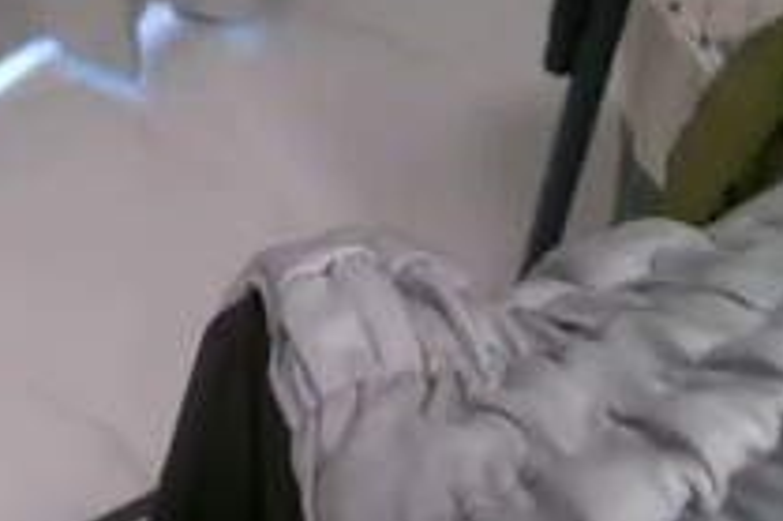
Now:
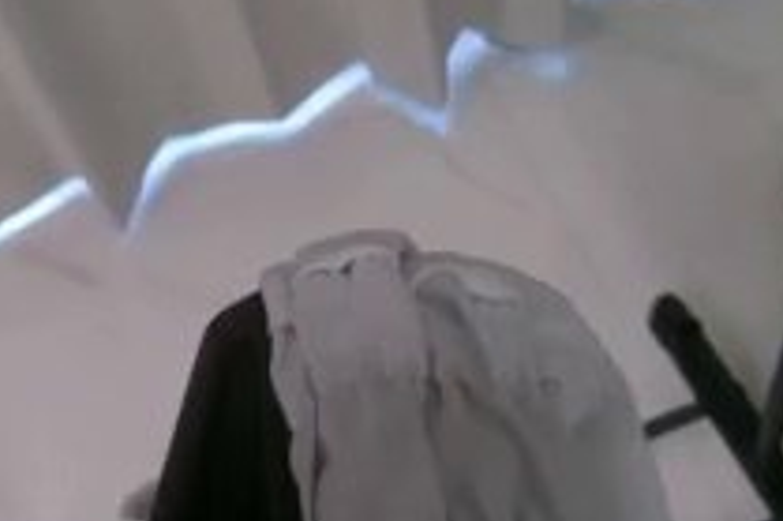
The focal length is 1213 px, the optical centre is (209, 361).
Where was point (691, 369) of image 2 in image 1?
hidden
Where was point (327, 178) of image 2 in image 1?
[18, 155]
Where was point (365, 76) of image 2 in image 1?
[52, 48]
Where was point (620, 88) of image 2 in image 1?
[316, 63]
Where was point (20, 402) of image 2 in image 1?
out of view
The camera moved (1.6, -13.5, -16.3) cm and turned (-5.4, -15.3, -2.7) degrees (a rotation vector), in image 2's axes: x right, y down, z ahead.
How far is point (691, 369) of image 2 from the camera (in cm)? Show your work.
Match in image 1: hidden, so can't triangulate
Estimated depth ~ 125.2 cm
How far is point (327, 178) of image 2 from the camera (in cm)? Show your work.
Match in image 1: (18, 155)
Lens distortion: small
Corrected for the turn = (18, 155) rotated by (5.4, 15.3, 2.7) degrees = (356, 35)
Disparity in y = 35 - 178 = -143 px
Pixels from centre = 35 - 361 = -326 px
Depth = (focal length * move down - pixels from centre * move ahead) / disparity = (1213 * (-13.5) - (-326) * (-16.3)) / (-143) = (-16375.5 - 5313.8) / (-143) = -21689.3 / (-143) = 151.7 cm
